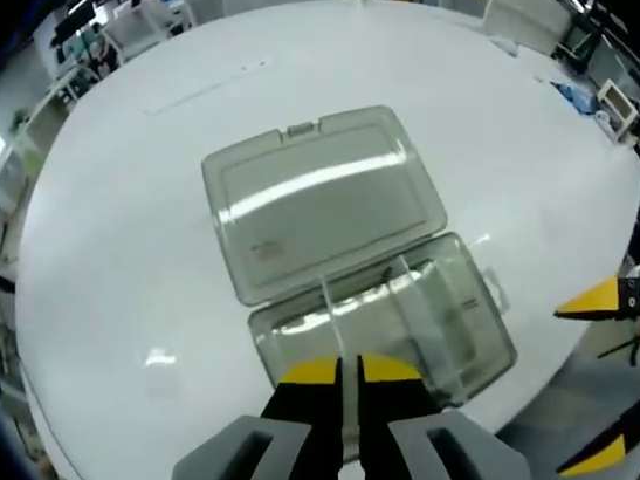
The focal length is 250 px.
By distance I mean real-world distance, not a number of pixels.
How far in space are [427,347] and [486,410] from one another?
0.096 meters

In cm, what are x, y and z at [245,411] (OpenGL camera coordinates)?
(-6.6, -14.0, -16.3)

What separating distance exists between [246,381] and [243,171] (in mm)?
167

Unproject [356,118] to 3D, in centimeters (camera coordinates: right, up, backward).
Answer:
(2.8, 10.1, -18.9)

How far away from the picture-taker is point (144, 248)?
0.738 feet

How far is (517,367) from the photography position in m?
0.161

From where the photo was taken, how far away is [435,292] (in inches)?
7.62

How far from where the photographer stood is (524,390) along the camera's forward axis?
14.9 centimetres

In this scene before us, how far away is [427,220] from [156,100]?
0.515m

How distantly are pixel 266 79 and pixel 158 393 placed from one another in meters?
0.443

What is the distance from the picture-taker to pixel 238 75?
0.351m

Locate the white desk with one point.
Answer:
(123,232)

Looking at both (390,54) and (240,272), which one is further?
(390,54)

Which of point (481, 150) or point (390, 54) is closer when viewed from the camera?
point (481, 150)

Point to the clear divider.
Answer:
(351, 316)

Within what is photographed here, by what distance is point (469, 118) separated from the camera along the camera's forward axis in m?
0.294

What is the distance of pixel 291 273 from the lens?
0.560 ft

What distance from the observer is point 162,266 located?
0.710 ft
